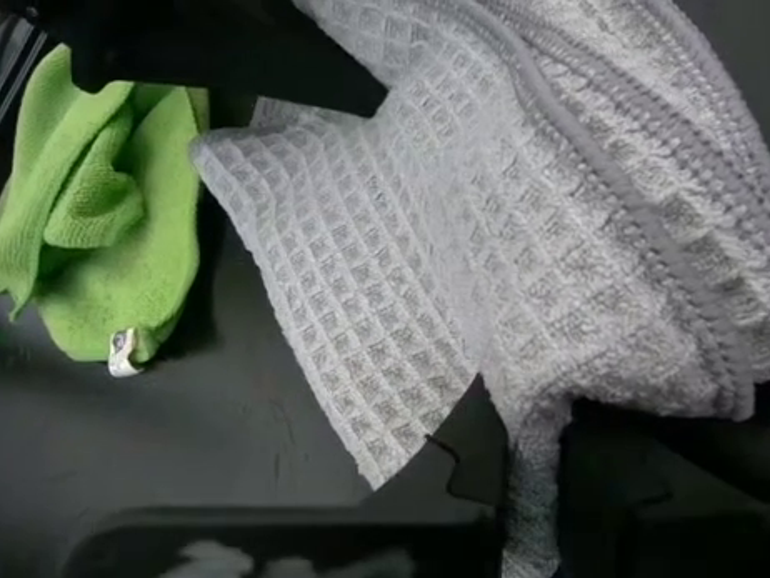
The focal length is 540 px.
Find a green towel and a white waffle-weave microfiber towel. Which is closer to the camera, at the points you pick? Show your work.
Green towel: pixel (90, 255), depth ~ 26.6 cm
White waffle-weave microfiber towel: pixel (527, 232), depth ~ 9.3 cm
Depths: 9.3 < 26.6
Answer: white waffle-weave microfiber towel
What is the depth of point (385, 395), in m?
0.128
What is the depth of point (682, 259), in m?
0.083
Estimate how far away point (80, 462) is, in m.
0.250
